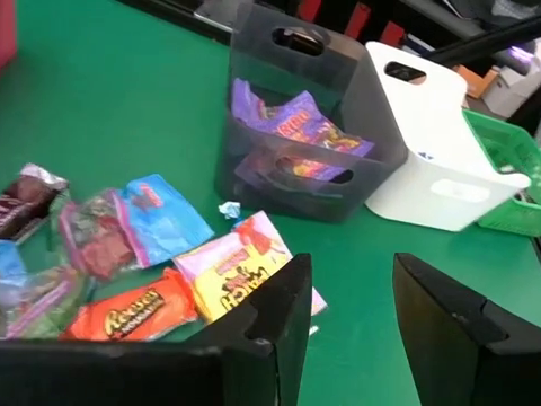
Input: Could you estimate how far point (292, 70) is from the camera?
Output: 40.0 centimeters
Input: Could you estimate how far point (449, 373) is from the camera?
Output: 6.5 centimeters
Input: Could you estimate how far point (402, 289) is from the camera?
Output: 8.9 centimeters
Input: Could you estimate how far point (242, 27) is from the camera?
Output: 36.7 centimeters
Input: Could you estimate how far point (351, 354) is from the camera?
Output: 24.1 centimeters
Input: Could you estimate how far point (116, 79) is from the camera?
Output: 34.7 centimeters
